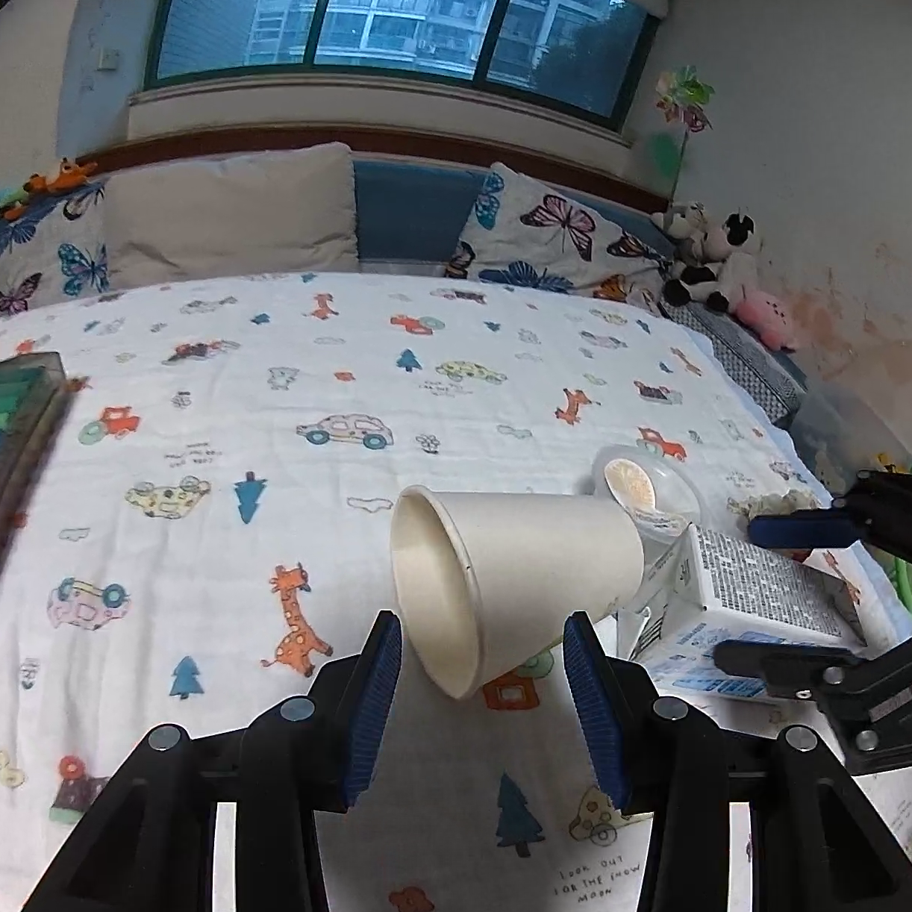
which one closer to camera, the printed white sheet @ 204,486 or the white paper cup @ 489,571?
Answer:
Should be the white paper cup.
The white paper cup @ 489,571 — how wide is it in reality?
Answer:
The white paper cup @ 489,571: about 2.4 inches.
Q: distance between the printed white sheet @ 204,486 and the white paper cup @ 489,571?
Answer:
Roughly 6.4 inches in a straight line.
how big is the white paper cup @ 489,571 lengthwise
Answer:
I make the white paper cup @ 489,571 about 3.6 inches.
